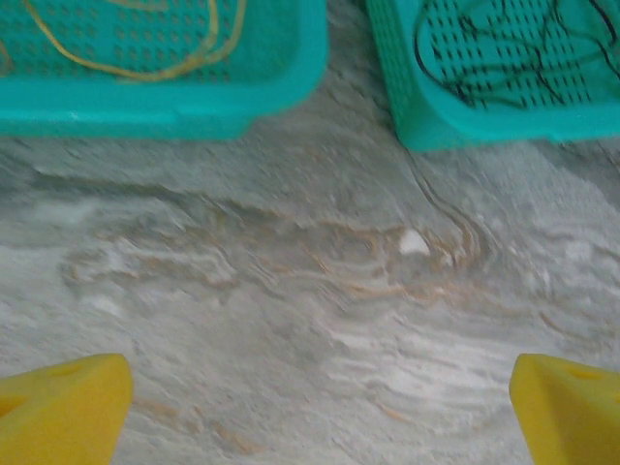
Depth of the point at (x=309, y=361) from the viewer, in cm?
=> approx. 23.8 centimetres
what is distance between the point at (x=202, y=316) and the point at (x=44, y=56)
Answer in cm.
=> approx. 20.2 centimetres
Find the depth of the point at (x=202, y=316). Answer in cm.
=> approx. 23.4 centimetres
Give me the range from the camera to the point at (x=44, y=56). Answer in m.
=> approx. 0.249 metres
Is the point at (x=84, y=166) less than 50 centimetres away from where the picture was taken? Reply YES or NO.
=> YES
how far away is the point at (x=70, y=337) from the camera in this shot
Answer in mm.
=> approx. 220 millimetres
